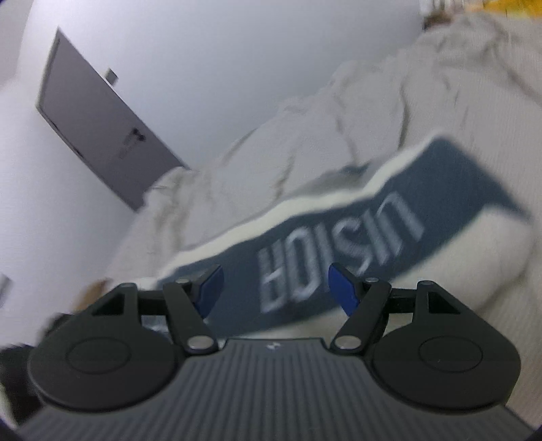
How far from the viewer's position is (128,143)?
1370 mm

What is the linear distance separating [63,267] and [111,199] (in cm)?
66.2

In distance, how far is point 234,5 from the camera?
0.783m

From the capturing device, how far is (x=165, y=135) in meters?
1.312

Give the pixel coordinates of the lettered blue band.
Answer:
(339, 244)

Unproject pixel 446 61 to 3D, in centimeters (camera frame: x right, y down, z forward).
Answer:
(34.3, -31.8, 35.4)

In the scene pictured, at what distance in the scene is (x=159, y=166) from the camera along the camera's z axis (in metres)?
1.480

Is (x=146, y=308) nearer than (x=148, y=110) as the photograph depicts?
Yes

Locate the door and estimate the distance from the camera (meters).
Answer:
[98, 136], 1.346 meters

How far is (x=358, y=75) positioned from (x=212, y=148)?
97.0 centimetres

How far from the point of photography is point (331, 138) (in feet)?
1.540

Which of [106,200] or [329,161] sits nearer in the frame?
[329,161]

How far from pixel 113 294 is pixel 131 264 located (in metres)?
0.752

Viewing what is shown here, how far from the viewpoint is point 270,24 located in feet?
2.762

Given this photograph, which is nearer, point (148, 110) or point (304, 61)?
point (304, 61)

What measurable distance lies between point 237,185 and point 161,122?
0.961 m

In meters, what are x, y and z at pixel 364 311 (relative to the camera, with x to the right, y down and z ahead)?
(0.027, 0.029, 0.073)

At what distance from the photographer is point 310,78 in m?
1.010

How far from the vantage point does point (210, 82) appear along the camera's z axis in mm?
1070
